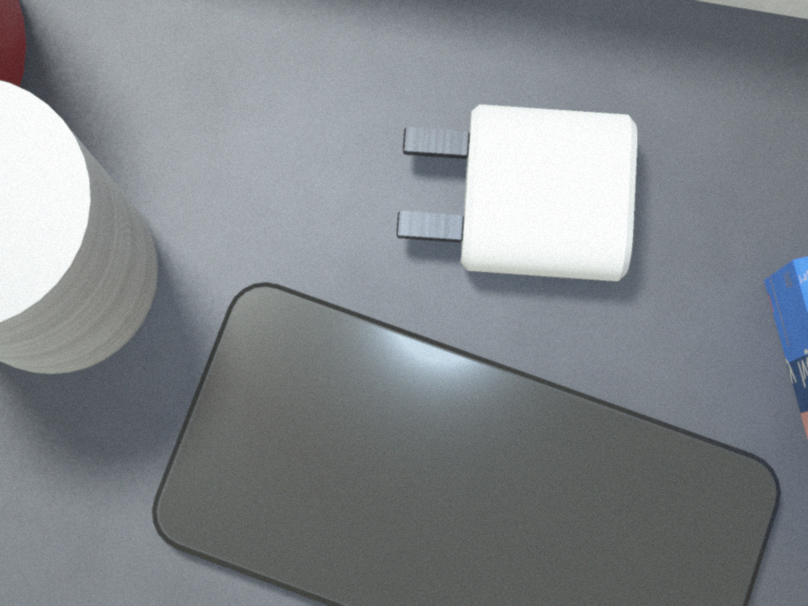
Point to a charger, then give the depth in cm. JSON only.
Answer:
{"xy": [536, 192], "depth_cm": 34.1}

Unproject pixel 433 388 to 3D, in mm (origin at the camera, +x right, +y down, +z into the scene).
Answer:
(7, 21, 346)

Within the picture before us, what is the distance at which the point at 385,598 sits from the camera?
338mm

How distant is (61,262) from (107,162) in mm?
89

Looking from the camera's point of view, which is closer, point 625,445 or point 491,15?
point 625,445

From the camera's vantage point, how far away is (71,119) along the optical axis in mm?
366

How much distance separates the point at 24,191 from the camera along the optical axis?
0.283 meters

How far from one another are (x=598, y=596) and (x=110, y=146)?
171 millimetres

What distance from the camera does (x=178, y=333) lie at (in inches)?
14.04

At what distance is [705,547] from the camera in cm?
33.9

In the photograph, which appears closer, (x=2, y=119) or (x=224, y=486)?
(x=2, y=119)

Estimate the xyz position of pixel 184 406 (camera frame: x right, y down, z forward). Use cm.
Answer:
(-5.6, 2.6, 35.4)

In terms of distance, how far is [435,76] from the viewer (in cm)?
36.8

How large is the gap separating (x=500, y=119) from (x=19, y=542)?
161 millimetres

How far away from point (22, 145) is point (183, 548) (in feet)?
0.365

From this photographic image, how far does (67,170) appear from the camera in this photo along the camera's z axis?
0.283 metres

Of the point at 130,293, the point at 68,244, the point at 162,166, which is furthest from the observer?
the point at 162,166

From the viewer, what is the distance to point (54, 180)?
0.283 meters
